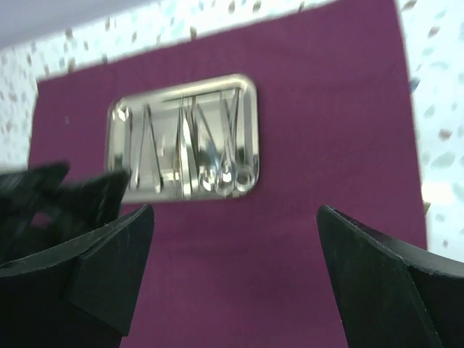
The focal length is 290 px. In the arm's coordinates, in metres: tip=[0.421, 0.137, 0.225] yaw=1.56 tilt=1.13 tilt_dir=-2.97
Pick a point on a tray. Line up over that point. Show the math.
Tray: at (184, 139)
Where the gripper would land: (300, 229)
Offset right in the image: about -0.156 m
Offset up in the image: about 0.129 m
Image right, in the arm's axes = (cos(yaw), sin(yaw)) = (cos(1.56), sin(1.56)) = (0.011, 1.000)
Image up, in the arm's axes = (-sin(yaw), cos(yaw)) = (-1.000, 0.011)
Move = offset right * image right + offset up * image up = -0.156 * (0.011, 1.000) + 0.129 * (-1.000, 0.011) = (-0.131, -0.155) m
New position = tip + move = (0.421, 0.137) + (-0.131, -0.155) = (0.290, -0.018) m
Distance to move = sqrt((-0.131)^2 + (-0.155)^2) = 0.203 m
Already lined up (within 0.02 m)? 0.203 >= 0.02, so no
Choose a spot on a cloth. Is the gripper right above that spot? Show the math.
Cloth: at (235, 277)
Where the gripper would land: (300, 229)
Offset right in the image: about -0.082 m
Offset up in the image: about -0.057 m
Image right, in the arm's axes = (cos(yaw), sin(yaw)) = (cos(1.56), sin(1.56)) = (0.011, 1.000)
Image up, in the arm's axes = (-sin(yaw), cos(yaw)) = (-1.000, 0.011)
Move = offset right * image right + offset up * image up = -0.082 * (0.011, 1.000) + (-0.057) * (-1.000, 0.011) = (0.056, -0.083) m
New position = tip + move = (0.421, 0.137) + (0.056, -0.083) = (0.477, 0.054) m
Distance to move = sqrt(0.056^2 + (-0.083)^2) = 0.100 m
Lined up (within 0.02 m)? 0.100 >= 0.02, so no
